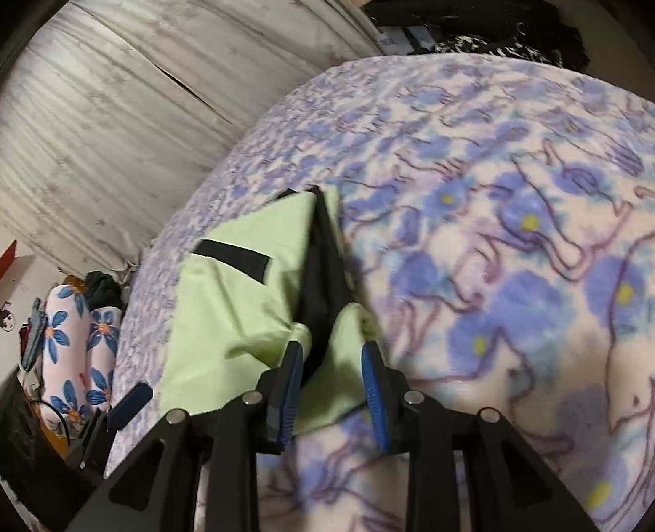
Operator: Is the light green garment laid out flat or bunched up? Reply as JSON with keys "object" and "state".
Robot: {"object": "light green garment", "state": "bunched up"}
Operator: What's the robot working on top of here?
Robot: a bed with a floral cover
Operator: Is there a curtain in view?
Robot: Yes, a pale curtain hangs at the upper left.
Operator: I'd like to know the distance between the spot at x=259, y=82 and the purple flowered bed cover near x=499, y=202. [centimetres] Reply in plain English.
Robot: A straight line from the spot at x=259, y=82 to the purple flowered bed cover near x=499, y=202 would be 132.6 centimetres long.
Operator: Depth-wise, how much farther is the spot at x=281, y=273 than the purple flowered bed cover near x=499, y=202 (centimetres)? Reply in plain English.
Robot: The range offset of the spot at x=281, y=273 beyond the purple flowered bed cover near x=499, y=202 is 6.0 centimetres.
